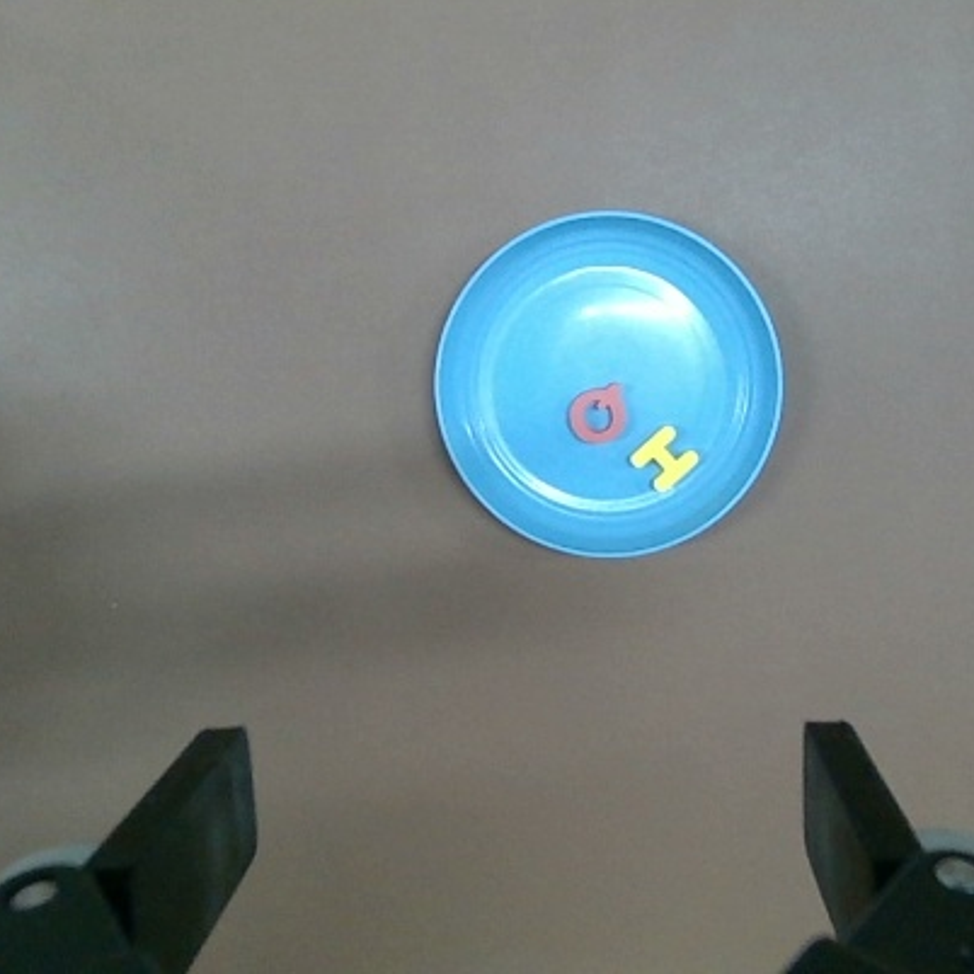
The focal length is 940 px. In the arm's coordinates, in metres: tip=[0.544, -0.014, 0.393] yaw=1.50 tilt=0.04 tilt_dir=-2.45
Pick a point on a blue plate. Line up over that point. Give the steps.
Blue plate: at (539, 321)
Where the gripper would land: (587, 442)
Offset right in the image: about -0.028 m
Offset up in the image: about 0.071 m
Image right, in the arm's axes = (cos(yaw), sin(yaw)) = (cos(1.50), sin(1.50)) = (0.071, 0.997)
Image up, in the arm's axes = (-sin(yaw), cos(yaw)) = (-0.997, 0.071)
Move = offset right * image right + offset up * image up = -0.028 * (0.071, 0.997) + 0.071 * (-0.997, 0.071) = (-0.073, -0.023) m
Target = tip + move = (0.544, -0.014) + (-0.073, -0.023) = (0.471, -0.037) m
Distance to move = sqrt((-0.073)^2 + (-0.023)^2) = 0.077 m
Lined up before the move (within 0.02 m)? 0.077 >= 0.02, so no
